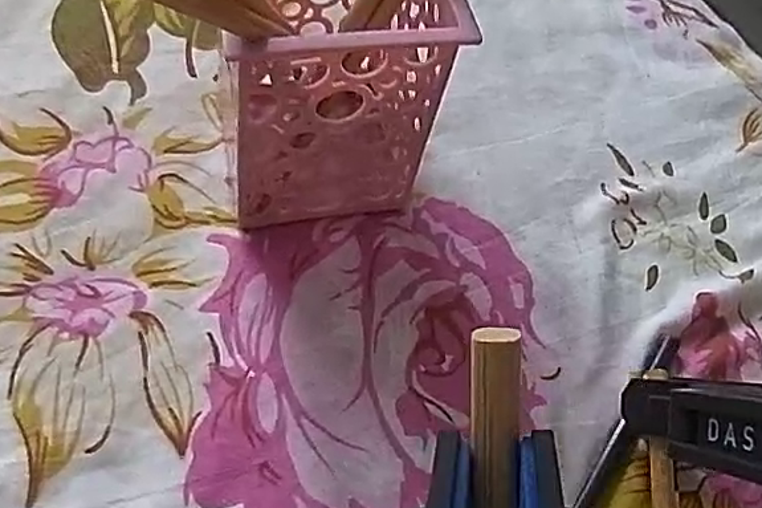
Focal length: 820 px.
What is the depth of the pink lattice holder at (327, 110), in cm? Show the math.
Physical size ~ 7.2 cm
Edges: (224, 67), (458, 50)
Size in the image = sqrt((458 - 224)**2 + (67 - 50)**2) = 235 px
Distance = focal length * physical size / size in the image = 820 * 7.2 / 235 = 25.1 cm
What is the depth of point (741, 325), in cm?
33.5
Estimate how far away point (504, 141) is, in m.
0.357
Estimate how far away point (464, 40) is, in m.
0.241
